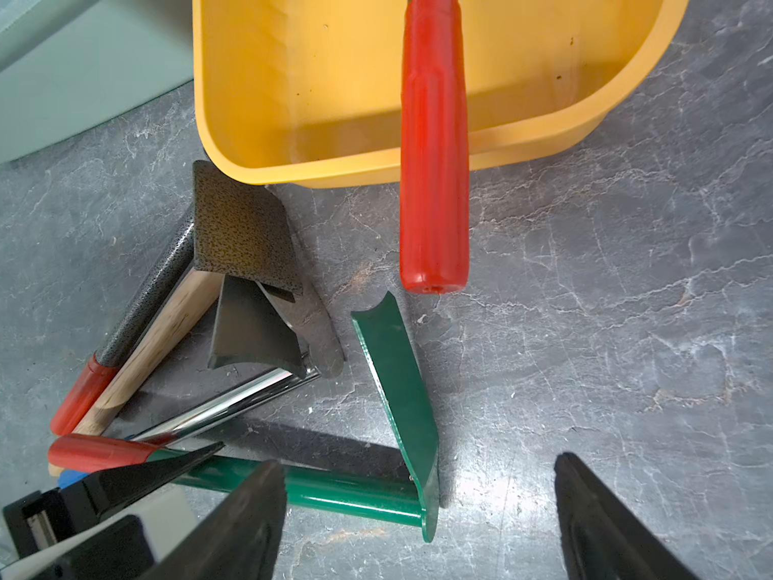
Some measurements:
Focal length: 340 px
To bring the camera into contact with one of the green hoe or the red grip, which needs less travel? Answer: the red grip
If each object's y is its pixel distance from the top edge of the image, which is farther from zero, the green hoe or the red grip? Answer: the green hoe
